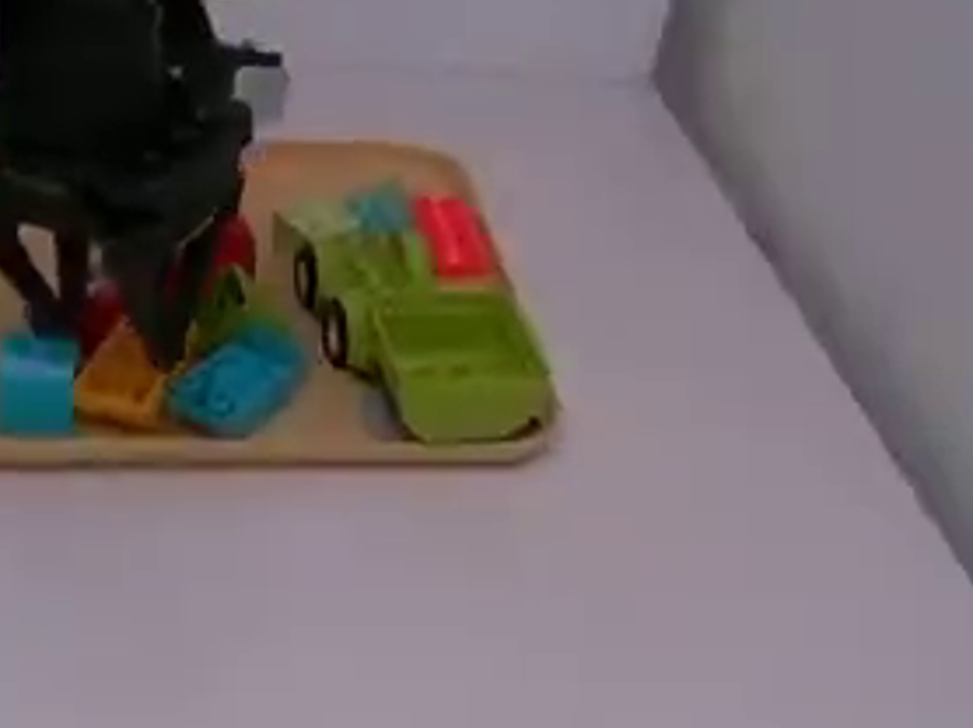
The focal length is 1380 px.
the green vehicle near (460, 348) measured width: 68 mm.
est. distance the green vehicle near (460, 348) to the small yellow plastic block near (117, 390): 147 mm.
